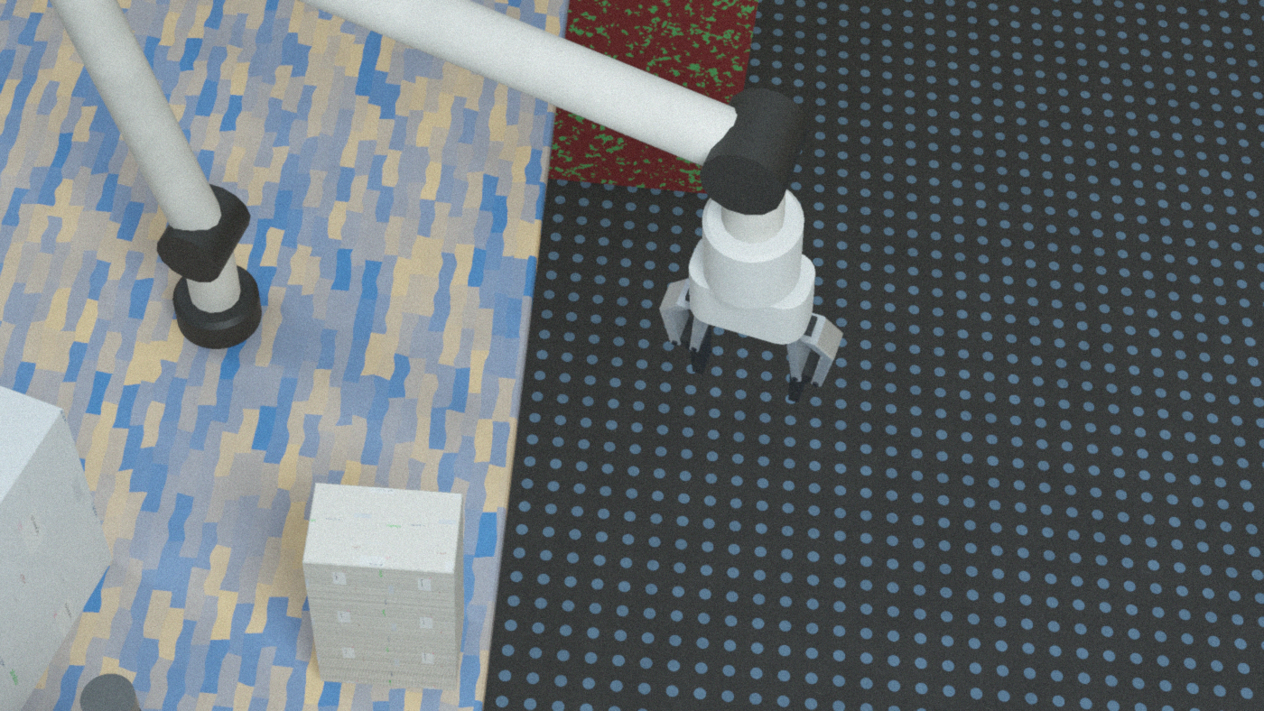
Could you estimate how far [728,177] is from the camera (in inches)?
44.91

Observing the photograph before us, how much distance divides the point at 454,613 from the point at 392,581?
0.057 m

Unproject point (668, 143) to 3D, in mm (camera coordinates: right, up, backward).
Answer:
(22, 128, -1151)

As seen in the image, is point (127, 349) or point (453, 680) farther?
point (127, 349)

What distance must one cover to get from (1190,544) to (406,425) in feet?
3.751

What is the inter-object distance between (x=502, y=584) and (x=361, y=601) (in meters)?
0.902

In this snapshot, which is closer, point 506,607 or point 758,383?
point 506,607

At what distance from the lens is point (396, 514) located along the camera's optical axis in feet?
4.168

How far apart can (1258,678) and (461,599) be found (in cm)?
117.6

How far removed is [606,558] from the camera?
2213mm

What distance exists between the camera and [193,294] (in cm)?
152.3

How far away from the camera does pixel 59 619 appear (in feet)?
4.528

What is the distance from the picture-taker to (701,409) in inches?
92.06

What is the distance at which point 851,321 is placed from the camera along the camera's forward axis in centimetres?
242.9

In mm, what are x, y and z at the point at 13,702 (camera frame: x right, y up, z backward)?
(-438, -246, -1351)

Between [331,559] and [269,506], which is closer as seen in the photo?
[331,559]

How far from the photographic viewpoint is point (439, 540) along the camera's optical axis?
1.262m
